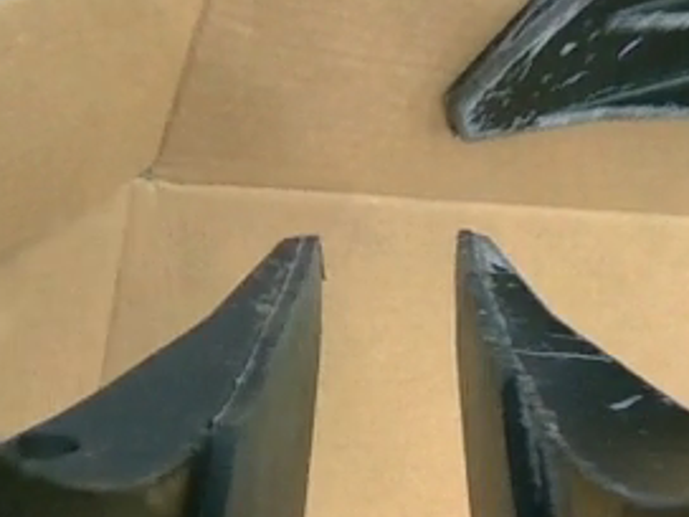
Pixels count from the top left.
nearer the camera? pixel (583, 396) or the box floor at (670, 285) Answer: Pixel (583, 396) sits closer.
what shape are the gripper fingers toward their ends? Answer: tapered, narrowing to blunt tips
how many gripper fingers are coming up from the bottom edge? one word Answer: Two
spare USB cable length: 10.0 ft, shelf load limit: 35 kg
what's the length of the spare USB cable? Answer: The spare USB cable is 10.0 ft long.
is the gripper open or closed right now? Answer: The gripper is open.
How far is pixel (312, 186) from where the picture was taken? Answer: 205 mm.
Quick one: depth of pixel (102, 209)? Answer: Looks like 194 mm.
